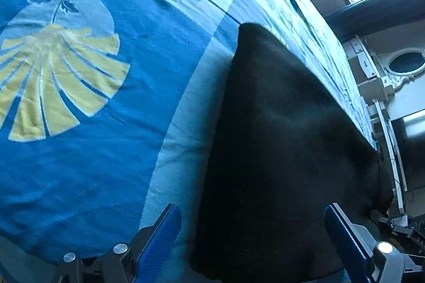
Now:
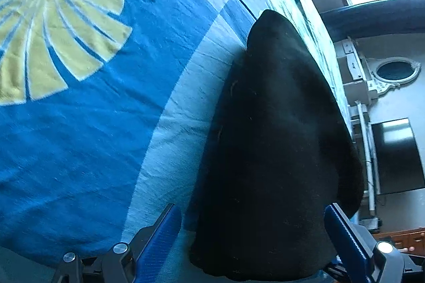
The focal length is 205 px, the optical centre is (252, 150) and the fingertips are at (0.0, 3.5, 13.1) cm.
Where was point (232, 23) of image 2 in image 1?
[227, 43]
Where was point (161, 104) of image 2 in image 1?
[163, 129]
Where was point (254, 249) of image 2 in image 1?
[257, 254]
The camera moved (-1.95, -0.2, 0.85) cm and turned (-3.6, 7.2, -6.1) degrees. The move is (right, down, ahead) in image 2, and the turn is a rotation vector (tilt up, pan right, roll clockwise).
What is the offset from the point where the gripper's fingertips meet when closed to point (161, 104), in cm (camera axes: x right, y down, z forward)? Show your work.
Match in image 1: (163, 129)
Lens distortion: large, but it has little effect on this depth
With the camera's turn undone = (163, 129) rotated by (3.6, -7.2, 6.1) degrees = (133, 103)
Shift in x = 133 - 161 = -28 px
Pixels from centre = 133 - 252 = -119 px
Depth = (focal length * move right - pixels from centre * move ahead) / shift = (205 * (-1.95) - (-119) * 0.85) / (-28) = (-399.75 - (-101.15)) / (-28) = -298.6 / (-28) = 10.7 cm
Right of the camera ~ -5.2 cm
Down from the camera ~ -2.6 cm
From the fingertips = (right, down, depth) - fingertips = (-5.2, -2.6, 10.7) - (0.0, 3.5, 13.1) = (-5.2, -6.1, -2.4) cm
Would the fingertips close on that exact spot? no
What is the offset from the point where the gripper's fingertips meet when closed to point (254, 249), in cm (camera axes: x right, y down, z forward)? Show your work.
Match in image 1: (257, 254)
Lens distortion: large, but it has little effect on this depth
With the camera's turn undone = (257, 254) rotated by (3.6, -7.2, 6.1) degrees = (221, 238)
Shift in x = 221 - 254 = -33 px
Pixels from centre = 221 - 252 = -31 px
Depth = (focal length * move right - pixels from centre * move ahead) / shift = (205 * (-1.95) - (-31) * 0.85) / (-33) = (-399.75 - (-26.35)) / (-33) = -373.4 / (-33) = 11.3 cm
Right of the camera ~ 0.1 cm
Down from the camera ~ 5.9 cm
From the fingertips = (right, down, depth) - fingertips = (0.1, 5.9, 11.3) - (0.0, 3.5, 13.1) = (0.1, 2.4, -1.8) cm
Would the fingertips close on that exact spot? no
